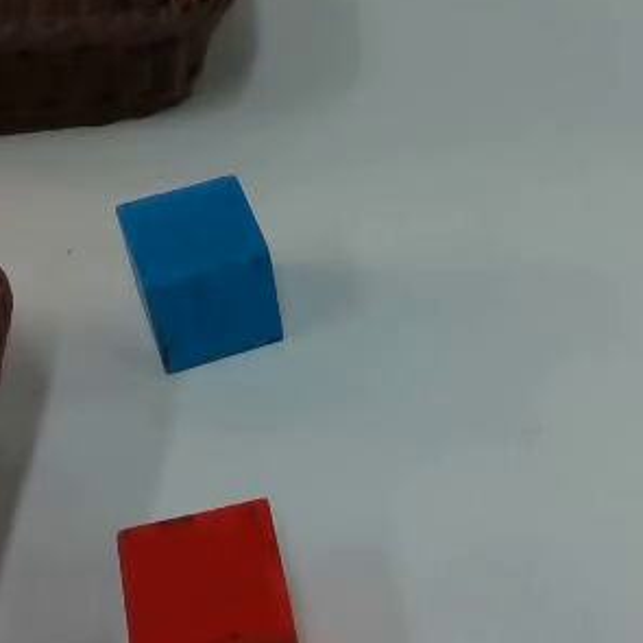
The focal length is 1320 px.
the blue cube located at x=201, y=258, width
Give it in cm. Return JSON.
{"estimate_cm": 5}
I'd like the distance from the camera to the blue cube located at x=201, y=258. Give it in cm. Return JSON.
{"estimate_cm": 48}
